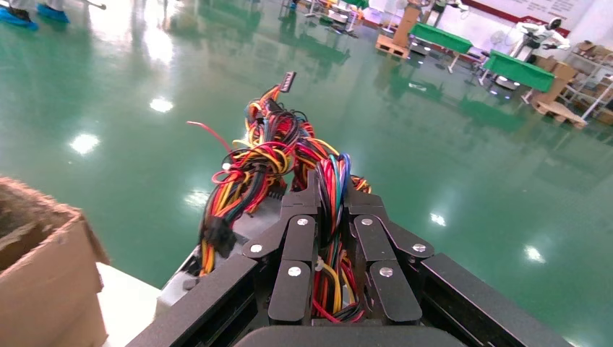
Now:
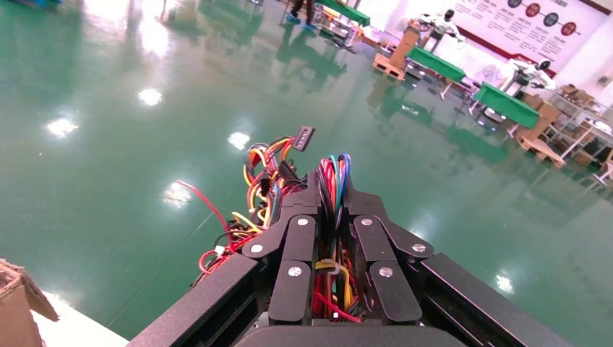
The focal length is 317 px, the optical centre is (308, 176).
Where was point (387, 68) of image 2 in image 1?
[390, 48]
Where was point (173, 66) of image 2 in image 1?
[180, 70]
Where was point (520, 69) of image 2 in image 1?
[530, 32]
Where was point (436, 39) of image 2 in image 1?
[439, 12]
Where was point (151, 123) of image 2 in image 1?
[165, 125]
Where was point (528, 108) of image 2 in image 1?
[541, 71]
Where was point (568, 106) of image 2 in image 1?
[586, 64]
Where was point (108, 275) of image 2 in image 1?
[142, 266]
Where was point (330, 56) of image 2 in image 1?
[332, 43]
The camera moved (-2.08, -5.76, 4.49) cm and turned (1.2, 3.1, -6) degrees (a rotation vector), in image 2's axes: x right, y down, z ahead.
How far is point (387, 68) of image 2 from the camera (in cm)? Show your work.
In image 1: (390, 48)
Lens distortion: small
With the camera's turn undone = (390, 48) rotated by (-1.2, -3.1, 6) degrees = (384, 65)
Shift in x = 384 - 387 = -3 px, too small to triangulate
Depth by eye ≈ 528.9 cm
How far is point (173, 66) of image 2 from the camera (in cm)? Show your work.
In image 1: (180, 70)
Lens distortion: small
With the camera's turn undone = (180, 70) rotated by (-1.2, -3.1, 6) degrees = (172, 61)
Shift in y = 61 - 66 = -5 px, too small to triangulate
Depth by eye ≈ 249.7 cm
